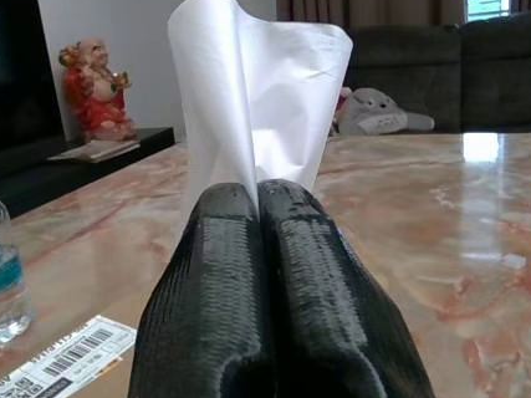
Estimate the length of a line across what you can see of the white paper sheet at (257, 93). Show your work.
Actual size ≈ 4.3 cm
Opposite edges: (182, 101), (339, 86)
Apparent size = √((339 - 182)² + (101 - 86)²) = 158 px
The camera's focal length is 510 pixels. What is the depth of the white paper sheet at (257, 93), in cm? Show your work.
Distance from the camera = focal length · actual size / apparent size = 510 · 4.3 / 158 = 13.9 cm
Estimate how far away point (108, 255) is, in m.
0.516
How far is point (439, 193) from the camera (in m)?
0.566
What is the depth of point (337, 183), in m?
0.645
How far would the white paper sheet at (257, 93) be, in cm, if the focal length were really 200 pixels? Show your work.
Distance from the camera = focal length · actual size / apparent size = 200 · 4.3 / 158 = 5.4 cm
